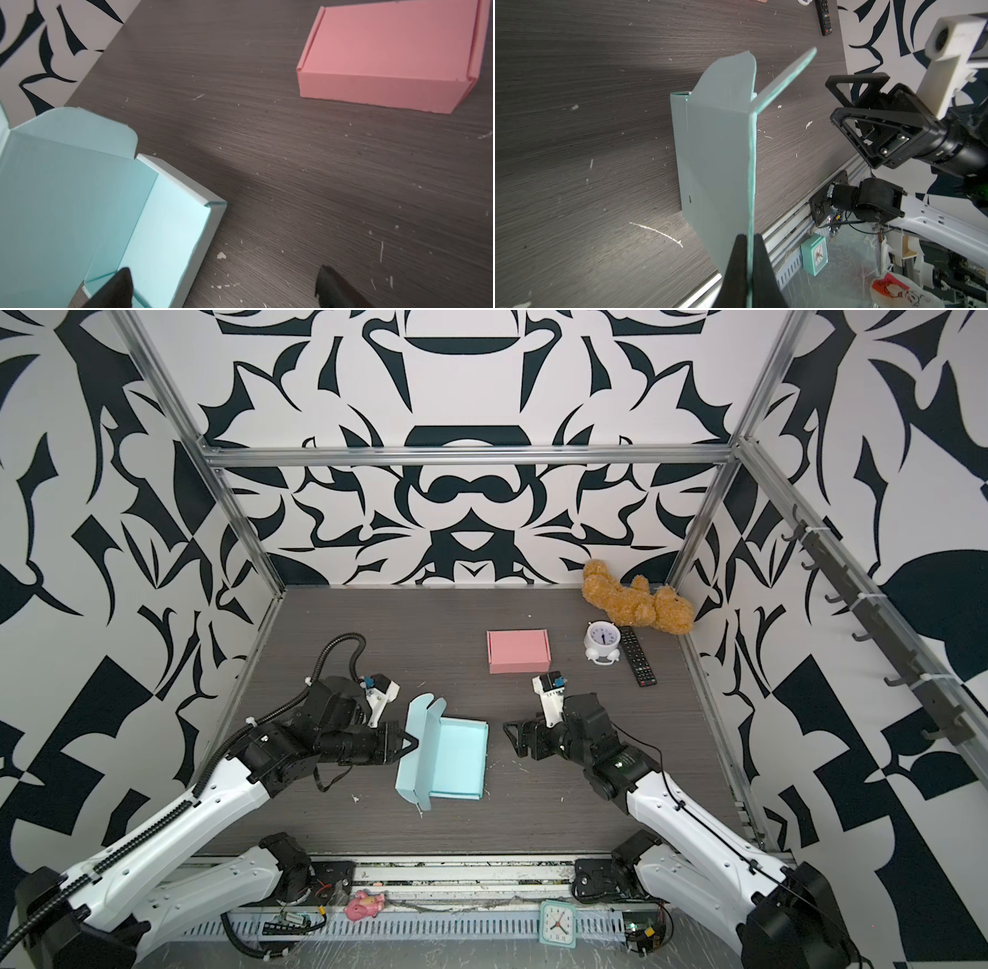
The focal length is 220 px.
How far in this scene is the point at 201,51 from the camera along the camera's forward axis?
1.404 ft

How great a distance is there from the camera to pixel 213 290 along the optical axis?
0.757 ft

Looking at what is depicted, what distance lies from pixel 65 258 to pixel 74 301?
0.15 metres

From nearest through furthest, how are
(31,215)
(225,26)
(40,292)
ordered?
1. (31,215)
2. (40,292)
3. (225,26)

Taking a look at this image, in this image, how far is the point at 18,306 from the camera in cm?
17.0

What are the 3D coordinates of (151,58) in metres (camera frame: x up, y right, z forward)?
(0.209, -0.225, 0.494)

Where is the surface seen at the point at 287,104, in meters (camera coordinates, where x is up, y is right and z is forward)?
(0.062, 0.053, 0.301)

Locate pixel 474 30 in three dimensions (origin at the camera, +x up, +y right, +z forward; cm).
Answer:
(10.2, 20.1, 21.1)

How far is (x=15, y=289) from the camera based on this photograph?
6.47 inches

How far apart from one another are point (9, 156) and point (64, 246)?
9.6cm

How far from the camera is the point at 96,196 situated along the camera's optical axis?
0.669 feet

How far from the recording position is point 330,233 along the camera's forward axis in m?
0.22

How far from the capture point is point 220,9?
47.5cm

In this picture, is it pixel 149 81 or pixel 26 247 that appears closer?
pixel 26 247

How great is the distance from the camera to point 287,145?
0.27 m

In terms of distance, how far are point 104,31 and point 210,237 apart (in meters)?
0.73

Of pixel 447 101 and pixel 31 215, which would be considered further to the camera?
pixel 447 101

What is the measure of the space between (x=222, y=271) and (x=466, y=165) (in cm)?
24.5

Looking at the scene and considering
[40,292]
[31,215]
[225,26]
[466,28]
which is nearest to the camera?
[31,215]

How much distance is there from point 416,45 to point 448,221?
0.15 meters

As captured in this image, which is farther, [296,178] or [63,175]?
[296,178]

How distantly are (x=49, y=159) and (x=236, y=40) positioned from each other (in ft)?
1.13

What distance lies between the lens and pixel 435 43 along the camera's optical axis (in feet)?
0.71
